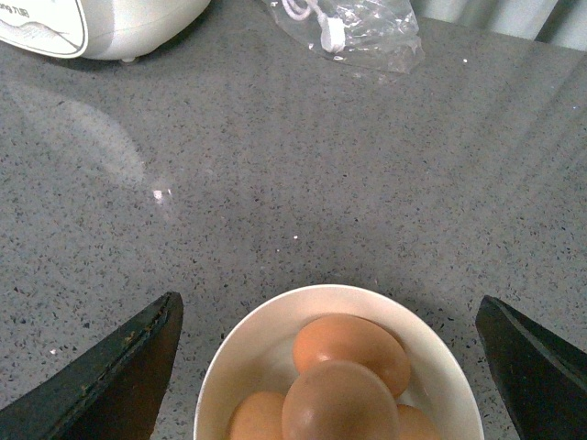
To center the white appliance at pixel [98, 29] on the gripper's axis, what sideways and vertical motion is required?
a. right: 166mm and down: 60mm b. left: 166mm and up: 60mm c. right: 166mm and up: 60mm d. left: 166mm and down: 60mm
b
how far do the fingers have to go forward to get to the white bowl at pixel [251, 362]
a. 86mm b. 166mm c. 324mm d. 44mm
d
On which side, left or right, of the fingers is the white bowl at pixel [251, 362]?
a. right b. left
b
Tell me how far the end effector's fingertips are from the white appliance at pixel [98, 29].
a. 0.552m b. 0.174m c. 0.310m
c
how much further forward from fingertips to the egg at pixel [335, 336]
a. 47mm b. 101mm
a
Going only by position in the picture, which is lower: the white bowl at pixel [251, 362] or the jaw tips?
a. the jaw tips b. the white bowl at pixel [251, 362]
b
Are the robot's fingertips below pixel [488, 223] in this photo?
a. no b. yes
b
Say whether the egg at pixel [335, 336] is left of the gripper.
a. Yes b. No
b
